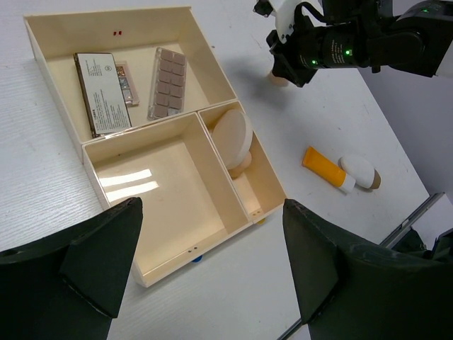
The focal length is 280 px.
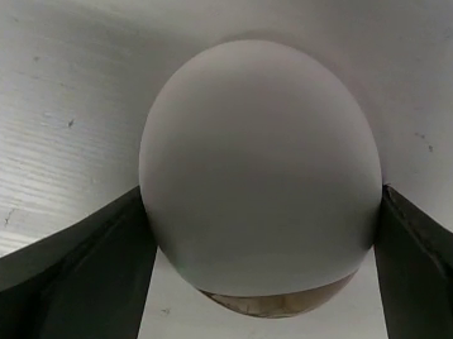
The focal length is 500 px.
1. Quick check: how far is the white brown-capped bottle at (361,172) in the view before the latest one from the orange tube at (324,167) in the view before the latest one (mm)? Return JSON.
{"result_mm": 91}
